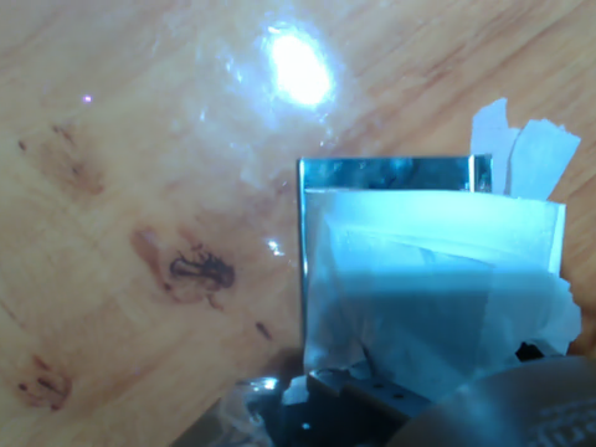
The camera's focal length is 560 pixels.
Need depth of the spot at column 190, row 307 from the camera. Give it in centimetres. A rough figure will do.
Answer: Approx. 31cm
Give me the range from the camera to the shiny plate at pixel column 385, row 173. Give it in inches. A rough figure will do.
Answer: Approx. 12in
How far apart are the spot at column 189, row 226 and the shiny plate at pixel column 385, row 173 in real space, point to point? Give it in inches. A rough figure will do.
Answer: Approx. 4in
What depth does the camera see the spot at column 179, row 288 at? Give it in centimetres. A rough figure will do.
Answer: Approx. 31cm
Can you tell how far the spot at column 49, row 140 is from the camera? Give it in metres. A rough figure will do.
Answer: Approx. 0.30m
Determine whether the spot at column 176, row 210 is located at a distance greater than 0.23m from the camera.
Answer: Yes
